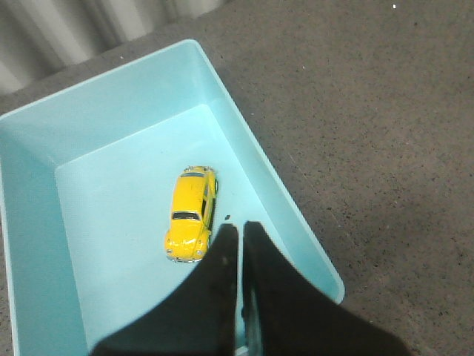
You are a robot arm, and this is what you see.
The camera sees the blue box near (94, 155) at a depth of 0.469 m.
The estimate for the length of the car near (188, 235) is 0.104 m.
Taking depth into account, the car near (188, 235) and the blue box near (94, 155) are 0.185 m apart.
